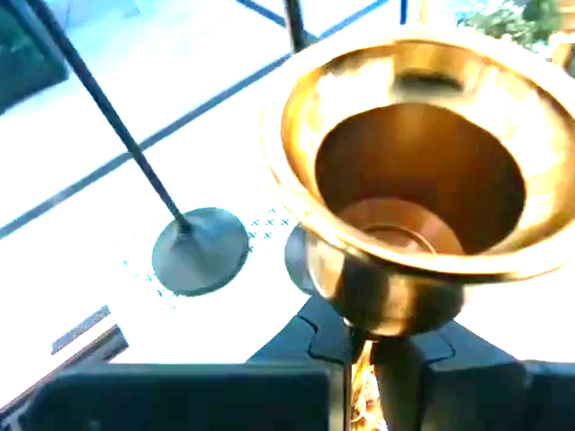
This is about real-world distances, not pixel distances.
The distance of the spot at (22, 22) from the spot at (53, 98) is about 0.44 m.
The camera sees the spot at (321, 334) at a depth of 0.07 m.
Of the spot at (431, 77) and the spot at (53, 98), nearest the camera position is the spot at (431, 77).
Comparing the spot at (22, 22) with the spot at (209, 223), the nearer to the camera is the spot at (209, 223).
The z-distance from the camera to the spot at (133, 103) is 2.15 m.
